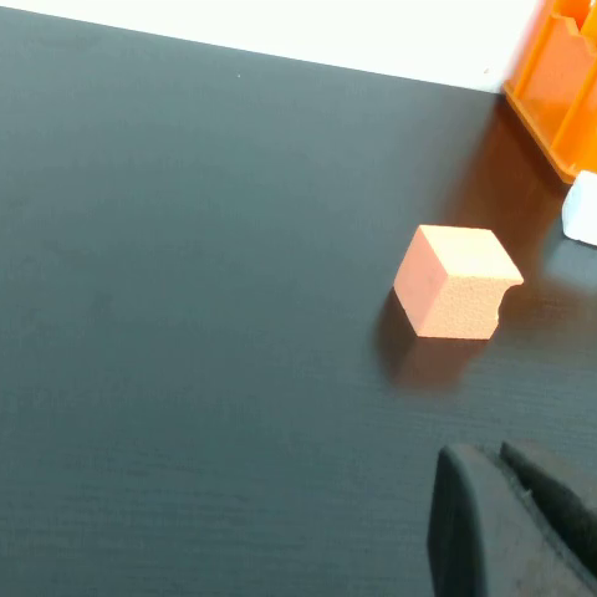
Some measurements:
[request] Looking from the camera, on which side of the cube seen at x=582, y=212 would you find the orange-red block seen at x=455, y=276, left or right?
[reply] left
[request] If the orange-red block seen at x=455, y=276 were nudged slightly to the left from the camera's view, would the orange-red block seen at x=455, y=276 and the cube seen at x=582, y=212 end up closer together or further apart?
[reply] further apart
